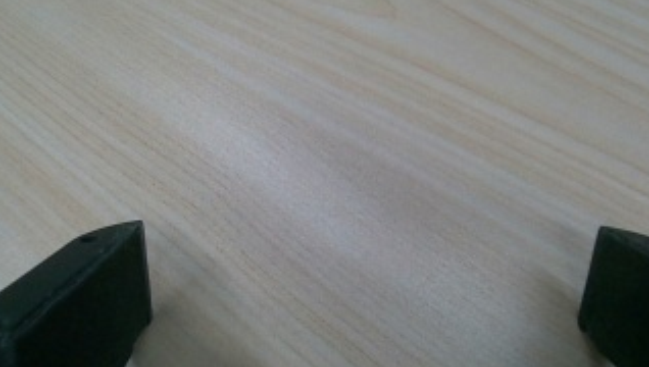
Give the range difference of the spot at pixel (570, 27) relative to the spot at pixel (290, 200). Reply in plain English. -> 32mm farther.
